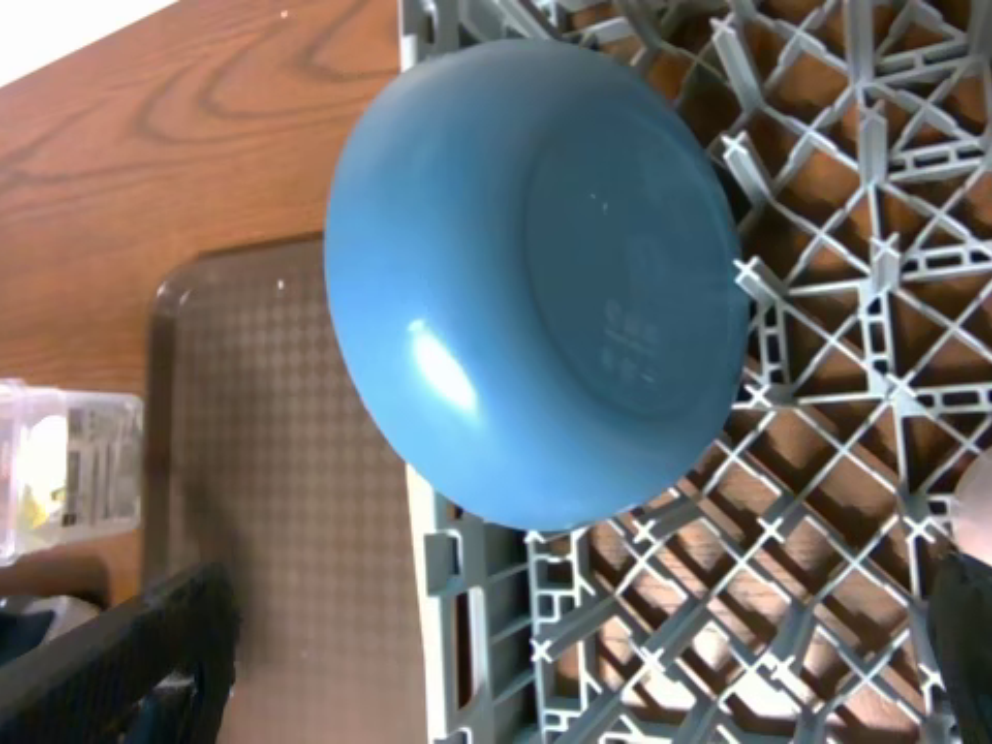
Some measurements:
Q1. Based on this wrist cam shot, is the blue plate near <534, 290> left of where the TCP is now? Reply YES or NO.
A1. YES

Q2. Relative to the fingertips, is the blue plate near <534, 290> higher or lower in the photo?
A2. higher

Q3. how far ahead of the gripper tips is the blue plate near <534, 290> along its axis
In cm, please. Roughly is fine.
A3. 13 cm

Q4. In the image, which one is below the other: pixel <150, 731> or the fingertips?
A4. pixel <150, 731>

